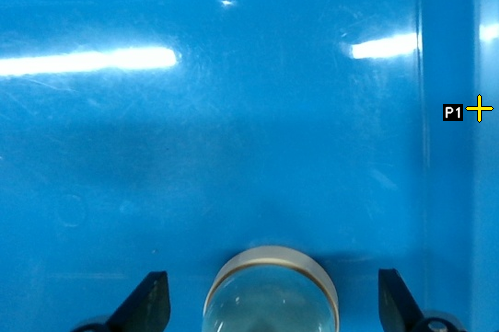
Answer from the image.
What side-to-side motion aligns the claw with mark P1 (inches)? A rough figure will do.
3 inches to the right

